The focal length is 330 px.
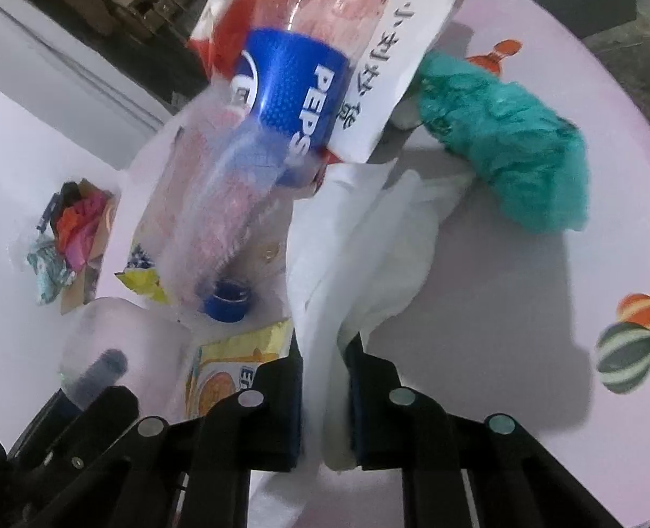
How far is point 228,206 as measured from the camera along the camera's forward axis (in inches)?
5.52

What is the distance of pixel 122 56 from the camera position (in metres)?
1.048

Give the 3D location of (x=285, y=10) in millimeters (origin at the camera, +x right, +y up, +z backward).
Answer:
(-22, 142, -143)

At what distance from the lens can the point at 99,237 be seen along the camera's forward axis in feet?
3.326

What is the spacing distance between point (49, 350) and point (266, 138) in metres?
1.598

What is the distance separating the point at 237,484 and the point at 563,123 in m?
0.159

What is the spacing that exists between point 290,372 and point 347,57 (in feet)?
0.506

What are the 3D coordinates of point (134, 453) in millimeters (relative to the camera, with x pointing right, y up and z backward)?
(-41, -41, -54)

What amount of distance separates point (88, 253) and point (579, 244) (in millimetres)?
1343

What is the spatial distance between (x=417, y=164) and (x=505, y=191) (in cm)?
7.9

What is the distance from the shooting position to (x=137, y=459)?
5.2 centimetres

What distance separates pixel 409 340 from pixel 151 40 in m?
2.653

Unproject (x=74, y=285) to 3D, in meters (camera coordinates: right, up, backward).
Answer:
(-0.997, -0.094, -1.027)

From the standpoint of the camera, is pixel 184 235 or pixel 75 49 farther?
pixel 75 49

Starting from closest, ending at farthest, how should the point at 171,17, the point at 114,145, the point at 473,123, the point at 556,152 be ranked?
the point at 556,152 → the point at 473,123 → the point at 114,145 → the point at 171,17

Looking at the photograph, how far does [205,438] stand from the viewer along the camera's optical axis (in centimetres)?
6.1

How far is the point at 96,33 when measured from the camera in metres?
1.033

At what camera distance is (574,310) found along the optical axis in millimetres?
114

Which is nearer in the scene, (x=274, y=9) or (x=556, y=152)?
(x=556, y=152)

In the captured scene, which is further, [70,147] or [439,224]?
[70,147]

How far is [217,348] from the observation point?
22.2 centimetres

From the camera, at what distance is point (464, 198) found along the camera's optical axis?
164 mm

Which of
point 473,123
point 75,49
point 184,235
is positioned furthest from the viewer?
point 75,49
